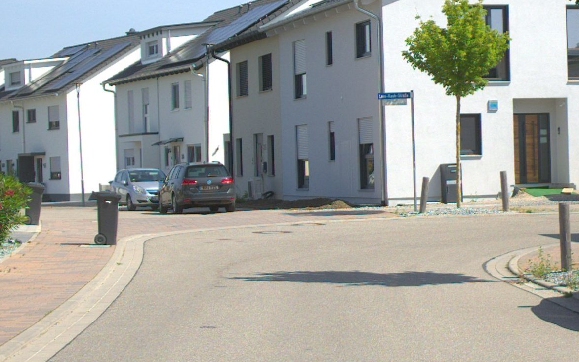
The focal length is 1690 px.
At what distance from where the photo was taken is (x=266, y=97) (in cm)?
6295

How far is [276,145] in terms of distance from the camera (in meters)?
61.4

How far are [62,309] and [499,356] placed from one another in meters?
5.40

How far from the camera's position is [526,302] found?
1856 centimetres

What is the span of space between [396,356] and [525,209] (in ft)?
89.1

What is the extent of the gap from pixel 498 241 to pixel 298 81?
28.6 meters

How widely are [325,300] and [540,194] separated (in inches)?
1174

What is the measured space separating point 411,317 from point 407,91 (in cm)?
2428

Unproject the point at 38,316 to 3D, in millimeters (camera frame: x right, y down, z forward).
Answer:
(-2415, 1300, 16427)

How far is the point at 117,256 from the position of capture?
1026 inches

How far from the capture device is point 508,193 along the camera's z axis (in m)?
48.4

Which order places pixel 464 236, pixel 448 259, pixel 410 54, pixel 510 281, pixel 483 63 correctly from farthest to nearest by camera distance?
pixel 410 54 > pixel 483 63 > pixel 464 236 > pixel 448 259 > pixel 510 281

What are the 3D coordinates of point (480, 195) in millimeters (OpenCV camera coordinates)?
(5448, 402, 48202)

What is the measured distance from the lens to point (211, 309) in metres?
17.4

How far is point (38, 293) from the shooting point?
1925cm

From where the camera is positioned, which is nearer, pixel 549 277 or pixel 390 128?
pixel 549 277

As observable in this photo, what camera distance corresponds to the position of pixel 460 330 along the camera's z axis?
15.5 meters

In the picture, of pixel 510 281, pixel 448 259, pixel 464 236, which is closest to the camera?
pixel 510 281

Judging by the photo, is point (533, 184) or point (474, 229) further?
point (533, 184)

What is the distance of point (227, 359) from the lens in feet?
43.4

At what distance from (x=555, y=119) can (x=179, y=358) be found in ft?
124

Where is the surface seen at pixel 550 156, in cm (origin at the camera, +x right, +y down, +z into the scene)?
(769, -71, 4976)

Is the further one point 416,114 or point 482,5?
point 416,114
